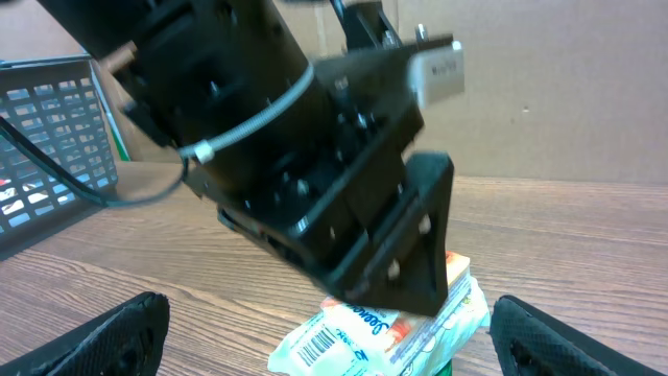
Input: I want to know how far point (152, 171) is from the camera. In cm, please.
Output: about 84.7 centimetres
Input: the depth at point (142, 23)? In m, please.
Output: about 0.088 metres
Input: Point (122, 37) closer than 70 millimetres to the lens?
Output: nope
